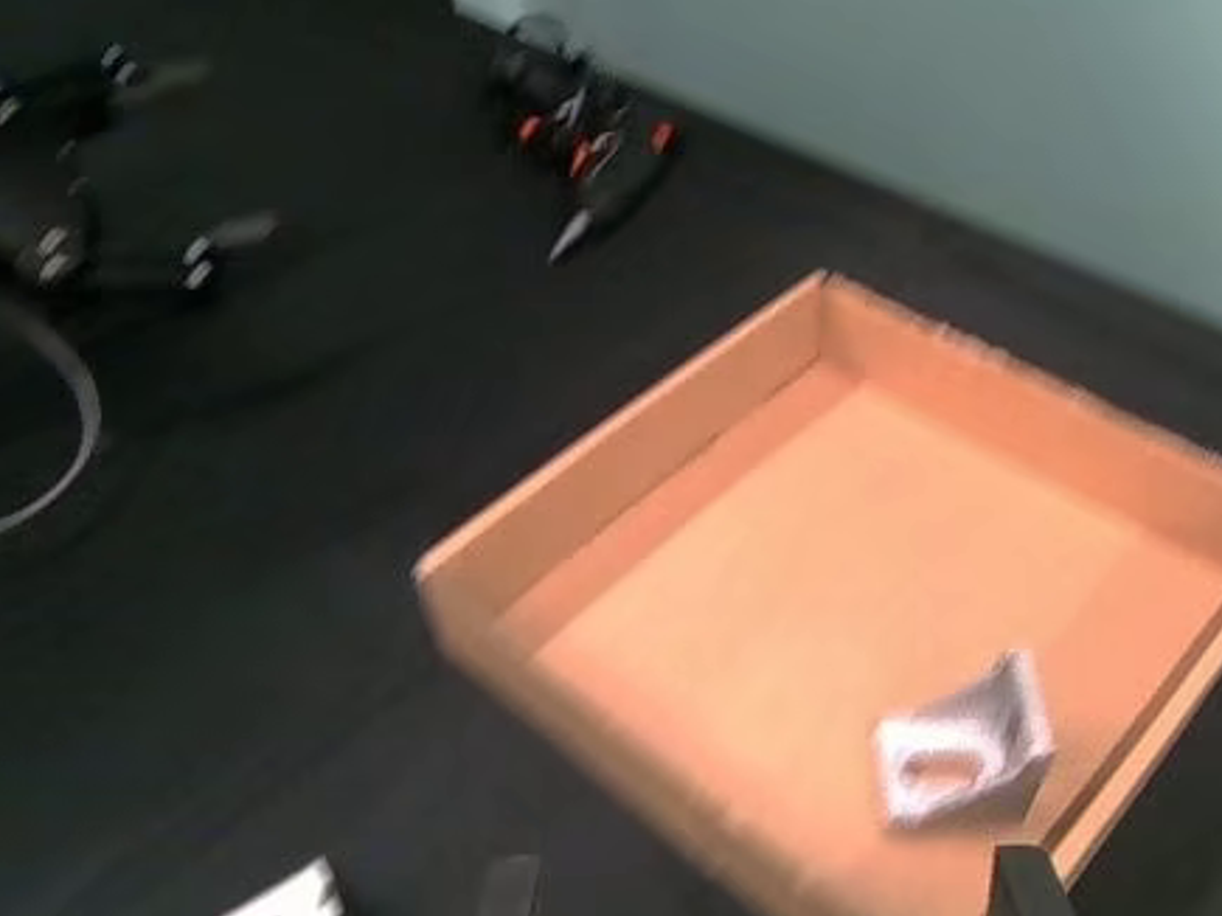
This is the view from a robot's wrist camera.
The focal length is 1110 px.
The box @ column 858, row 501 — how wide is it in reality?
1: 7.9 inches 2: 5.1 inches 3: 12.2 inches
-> 1: 7.9 inches
